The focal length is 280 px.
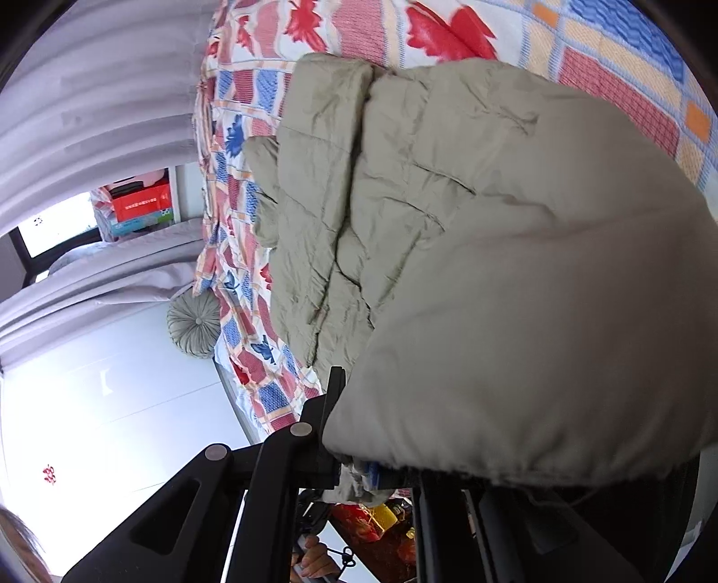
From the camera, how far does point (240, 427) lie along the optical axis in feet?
3.74

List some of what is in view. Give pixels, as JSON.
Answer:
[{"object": "jacket", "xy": [448, 224]}]

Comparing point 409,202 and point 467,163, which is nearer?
point 467,163

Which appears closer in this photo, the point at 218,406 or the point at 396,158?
the point at 396,158

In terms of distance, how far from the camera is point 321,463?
68 millimetres

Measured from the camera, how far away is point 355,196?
0.914 feet

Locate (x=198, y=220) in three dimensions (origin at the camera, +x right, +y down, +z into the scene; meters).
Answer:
(-0.807, -0.452, 1.245)

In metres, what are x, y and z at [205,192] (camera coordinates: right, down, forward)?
(-0.532, -0.417, 0.843)

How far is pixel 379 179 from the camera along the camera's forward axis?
0.24 meters

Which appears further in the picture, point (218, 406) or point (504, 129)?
point (218, 406)

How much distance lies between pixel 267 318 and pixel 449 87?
0.74 m

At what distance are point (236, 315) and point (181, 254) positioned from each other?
599 millimetres

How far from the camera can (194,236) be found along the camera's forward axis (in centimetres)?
123.2

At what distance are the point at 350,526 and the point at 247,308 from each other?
3.700 ft

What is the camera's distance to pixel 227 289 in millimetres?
1006

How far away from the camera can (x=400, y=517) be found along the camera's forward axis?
1.06 metres

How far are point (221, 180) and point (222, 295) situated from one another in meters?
0.44

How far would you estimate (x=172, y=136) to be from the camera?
2.467 ft
